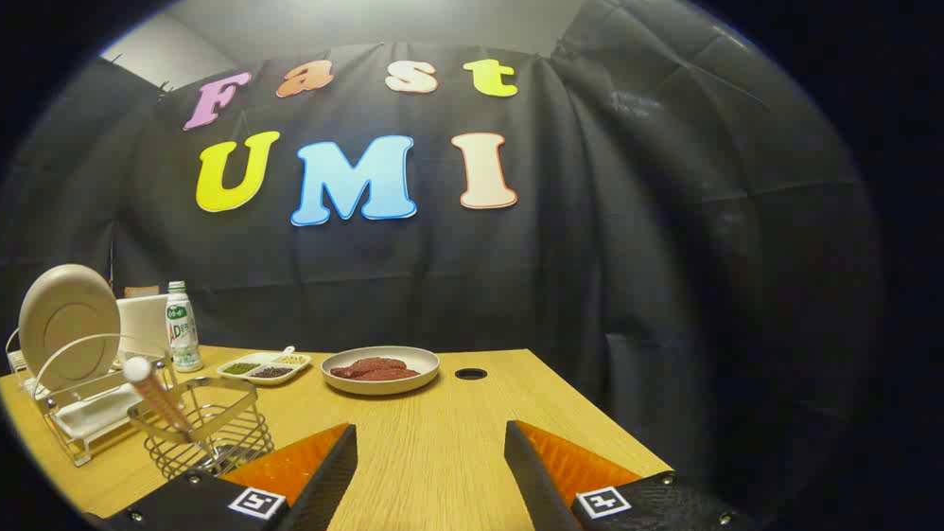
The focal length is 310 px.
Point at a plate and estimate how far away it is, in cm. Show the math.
Pixel: (418, 359)
Edges: (323, 374), (438, 366)
Apparent size = √((438 - 323)² + (374 - 366)²) = 115 px
Actual size ≈ 19.1 cm
Depth = focal length · actual size / apparent size = 310 · 19.1 / 115 = 51.5 cm
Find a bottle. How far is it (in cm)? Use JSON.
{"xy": [179, 311], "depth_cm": 43.1}
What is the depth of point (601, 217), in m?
0.761
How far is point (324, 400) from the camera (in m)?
0.397
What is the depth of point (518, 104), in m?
0.786
